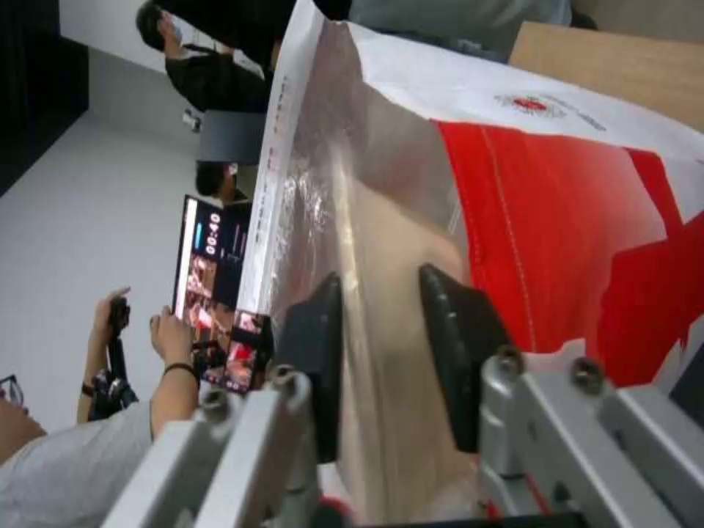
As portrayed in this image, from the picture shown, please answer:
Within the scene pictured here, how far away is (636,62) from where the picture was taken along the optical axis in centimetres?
33.8

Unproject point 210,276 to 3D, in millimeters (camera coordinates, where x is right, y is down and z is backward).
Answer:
(-451, 23, -1133)

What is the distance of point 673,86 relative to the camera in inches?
12.13

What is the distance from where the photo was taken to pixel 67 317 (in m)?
2.62

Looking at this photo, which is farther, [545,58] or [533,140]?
[545,58]

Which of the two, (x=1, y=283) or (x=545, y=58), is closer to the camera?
(x=545, y=58)

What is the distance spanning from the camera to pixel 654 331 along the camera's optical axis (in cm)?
16.7

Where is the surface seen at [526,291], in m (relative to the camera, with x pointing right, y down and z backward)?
(0.064, 0.007, -0.129)

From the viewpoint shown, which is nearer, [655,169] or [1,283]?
[655,169]

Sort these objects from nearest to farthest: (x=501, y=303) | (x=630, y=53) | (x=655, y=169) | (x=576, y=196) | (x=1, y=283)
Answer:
(x=501, y=303) < (x=576, y=196) < (x=655, y=169) < (x=630, y=53) < (x=1, y=283)

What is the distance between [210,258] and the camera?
111.6 cm

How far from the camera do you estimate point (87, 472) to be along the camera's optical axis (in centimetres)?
61.4

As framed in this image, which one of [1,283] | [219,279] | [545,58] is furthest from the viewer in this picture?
[1,283]

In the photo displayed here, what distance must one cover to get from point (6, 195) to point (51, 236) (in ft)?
1.73

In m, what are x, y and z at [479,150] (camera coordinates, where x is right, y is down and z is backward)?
(0.051, -0.035, -0.141)

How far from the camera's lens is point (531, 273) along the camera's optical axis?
0.432 ft

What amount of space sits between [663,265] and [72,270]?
3.62 meters

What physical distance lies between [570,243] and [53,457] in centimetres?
82.7

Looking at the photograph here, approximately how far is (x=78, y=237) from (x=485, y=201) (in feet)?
12.51

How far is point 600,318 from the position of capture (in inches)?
5.75

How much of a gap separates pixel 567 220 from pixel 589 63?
0.33 meters

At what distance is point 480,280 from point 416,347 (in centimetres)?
2.9

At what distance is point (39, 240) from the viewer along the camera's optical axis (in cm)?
291.1
